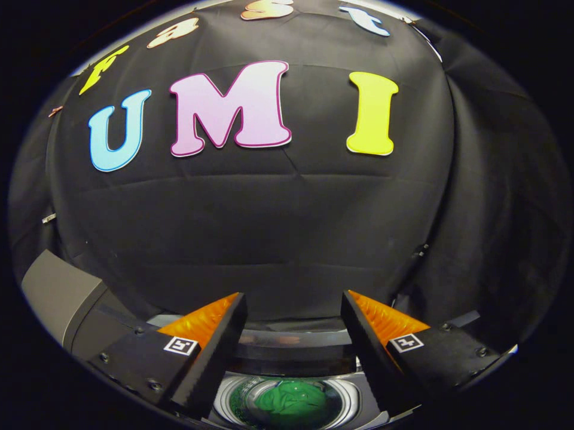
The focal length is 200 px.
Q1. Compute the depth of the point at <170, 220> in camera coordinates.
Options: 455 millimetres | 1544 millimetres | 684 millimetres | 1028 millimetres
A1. 455 millimetres

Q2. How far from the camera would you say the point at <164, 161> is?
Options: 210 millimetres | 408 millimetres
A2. 408 millimetres

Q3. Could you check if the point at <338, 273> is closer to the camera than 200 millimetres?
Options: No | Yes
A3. No

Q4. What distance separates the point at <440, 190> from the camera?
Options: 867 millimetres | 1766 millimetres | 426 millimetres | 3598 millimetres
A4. 426 millimetres

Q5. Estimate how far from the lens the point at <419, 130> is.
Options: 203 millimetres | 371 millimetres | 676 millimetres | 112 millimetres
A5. 371 millimetres

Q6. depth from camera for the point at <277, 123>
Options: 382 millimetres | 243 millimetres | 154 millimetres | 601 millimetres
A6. 382 millimetres

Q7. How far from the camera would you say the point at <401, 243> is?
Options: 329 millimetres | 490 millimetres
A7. 490 millimetres

